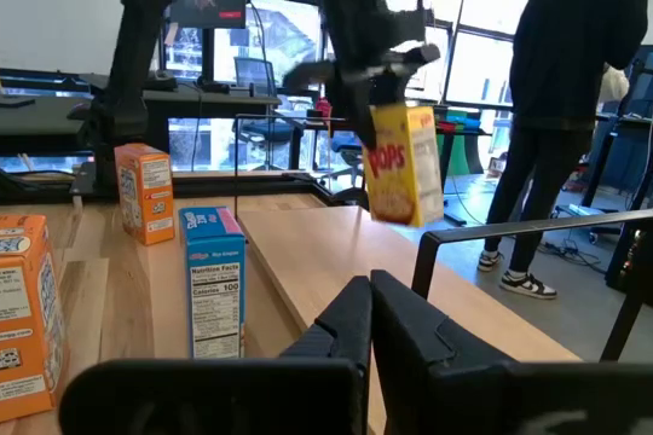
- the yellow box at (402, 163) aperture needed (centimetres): 8.2
